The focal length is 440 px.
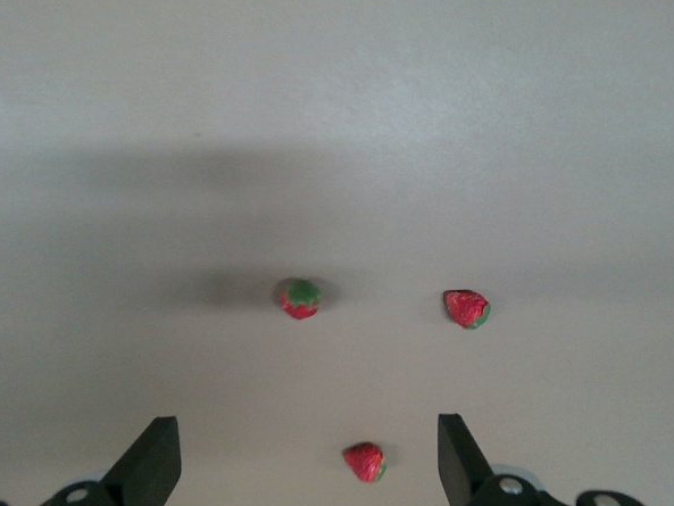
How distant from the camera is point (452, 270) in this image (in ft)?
1.214

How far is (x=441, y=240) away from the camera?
363 mm

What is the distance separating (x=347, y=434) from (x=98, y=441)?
23.2 centimetres

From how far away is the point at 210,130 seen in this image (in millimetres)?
334

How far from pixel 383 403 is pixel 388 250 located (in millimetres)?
145

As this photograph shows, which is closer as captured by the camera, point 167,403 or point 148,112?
point 148,112

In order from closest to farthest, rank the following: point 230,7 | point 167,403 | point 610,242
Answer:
point 230,7 → point 610,242 → point 167,403

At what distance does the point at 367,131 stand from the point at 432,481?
339 millimetres

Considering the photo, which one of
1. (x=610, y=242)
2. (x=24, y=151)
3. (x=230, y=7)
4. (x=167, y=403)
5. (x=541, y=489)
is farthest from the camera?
(x=541, y=489)

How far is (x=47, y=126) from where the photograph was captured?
329 mm

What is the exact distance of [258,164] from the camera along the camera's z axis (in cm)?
34.2

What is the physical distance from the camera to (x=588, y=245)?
36.7 cm

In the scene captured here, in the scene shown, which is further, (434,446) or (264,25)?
(434,446)

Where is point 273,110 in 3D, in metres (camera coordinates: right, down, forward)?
(-0.048, -0.106, 0.332)

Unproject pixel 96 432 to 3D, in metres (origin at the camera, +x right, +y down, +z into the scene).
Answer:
(-0.223, 0.166, 0.400)

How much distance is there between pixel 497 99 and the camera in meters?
0.335

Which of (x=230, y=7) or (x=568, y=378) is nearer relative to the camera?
(x=230, y=7)

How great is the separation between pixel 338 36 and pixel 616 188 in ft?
0.826

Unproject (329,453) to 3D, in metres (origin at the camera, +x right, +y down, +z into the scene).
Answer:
(-0.008, 0.191, 0.415)

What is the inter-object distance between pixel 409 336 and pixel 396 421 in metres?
0.088

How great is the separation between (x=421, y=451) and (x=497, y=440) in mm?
74

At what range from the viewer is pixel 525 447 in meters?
0.420

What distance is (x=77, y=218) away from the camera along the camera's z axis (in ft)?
1.142
